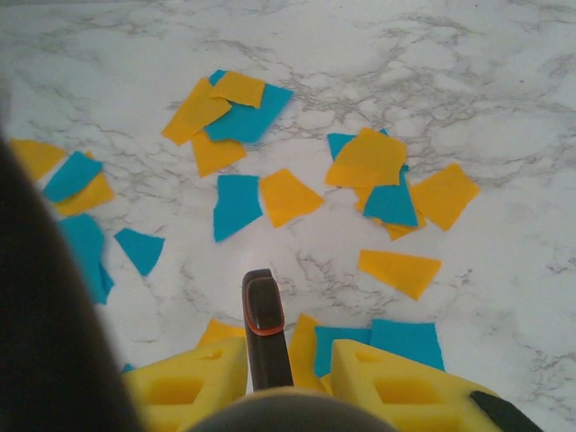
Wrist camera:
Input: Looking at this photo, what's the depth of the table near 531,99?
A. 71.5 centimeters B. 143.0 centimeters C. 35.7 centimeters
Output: C
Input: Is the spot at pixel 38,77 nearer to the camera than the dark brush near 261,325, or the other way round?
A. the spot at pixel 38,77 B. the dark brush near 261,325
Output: B
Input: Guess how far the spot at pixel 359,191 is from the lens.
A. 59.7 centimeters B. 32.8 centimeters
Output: B
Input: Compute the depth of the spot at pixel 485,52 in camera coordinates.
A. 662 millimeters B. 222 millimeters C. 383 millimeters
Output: C
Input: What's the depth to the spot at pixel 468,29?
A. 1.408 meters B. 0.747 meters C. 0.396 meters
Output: C
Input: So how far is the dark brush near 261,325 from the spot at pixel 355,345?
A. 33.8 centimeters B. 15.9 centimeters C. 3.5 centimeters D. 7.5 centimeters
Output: D
